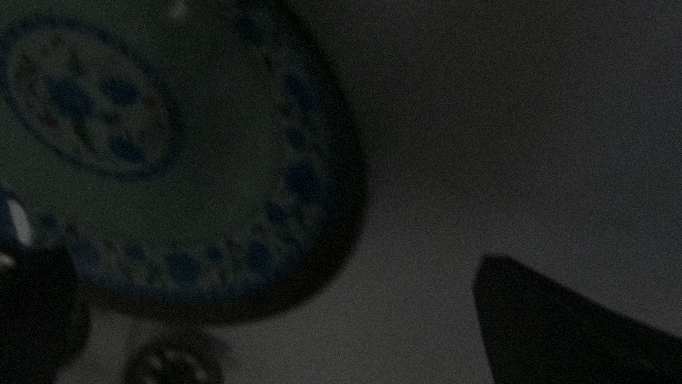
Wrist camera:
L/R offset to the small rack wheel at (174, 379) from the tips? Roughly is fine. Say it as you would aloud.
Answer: Thirty-seven millimetres left
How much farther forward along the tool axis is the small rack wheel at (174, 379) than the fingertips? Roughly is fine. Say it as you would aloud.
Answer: Twenty-eight millimetres
